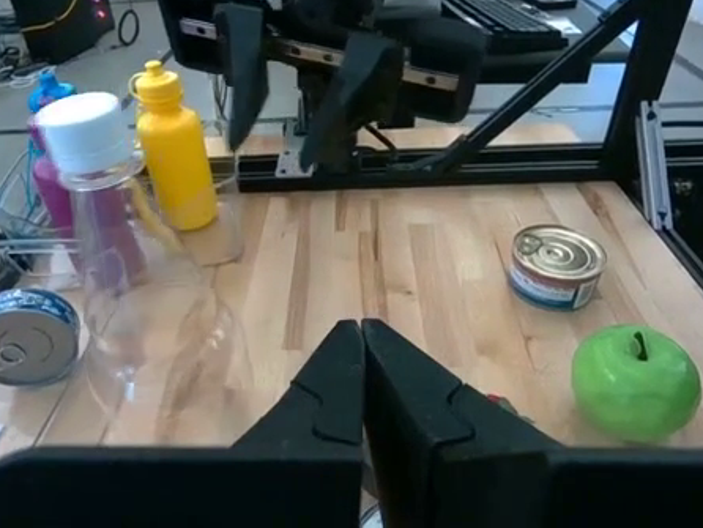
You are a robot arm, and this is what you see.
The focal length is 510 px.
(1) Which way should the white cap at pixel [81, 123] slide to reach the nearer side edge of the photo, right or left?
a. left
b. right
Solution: a
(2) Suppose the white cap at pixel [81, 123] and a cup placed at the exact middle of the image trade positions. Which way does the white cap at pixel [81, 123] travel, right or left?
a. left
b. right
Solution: b
